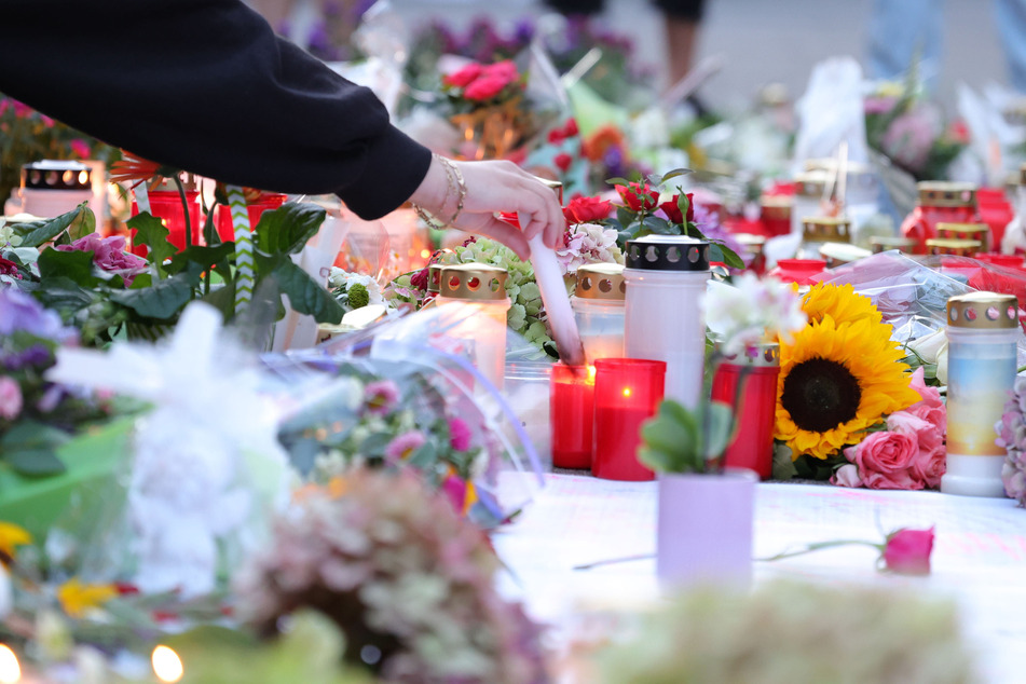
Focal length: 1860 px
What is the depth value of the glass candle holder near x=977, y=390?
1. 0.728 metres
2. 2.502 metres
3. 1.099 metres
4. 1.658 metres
4
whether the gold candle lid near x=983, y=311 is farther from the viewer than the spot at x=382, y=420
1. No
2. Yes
2
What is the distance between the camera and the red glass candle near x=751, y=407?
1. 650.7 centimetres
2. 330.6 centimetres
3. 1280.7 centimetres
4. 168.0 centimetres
4
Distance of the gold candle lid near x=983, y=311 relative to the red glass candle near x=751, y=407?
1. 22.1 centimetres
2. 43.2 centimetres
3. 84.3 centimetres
1
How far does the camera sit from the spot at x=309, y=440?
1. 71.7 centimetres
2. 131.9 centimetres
2
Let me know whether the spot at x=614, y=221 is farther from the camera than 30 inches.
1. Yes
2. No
1
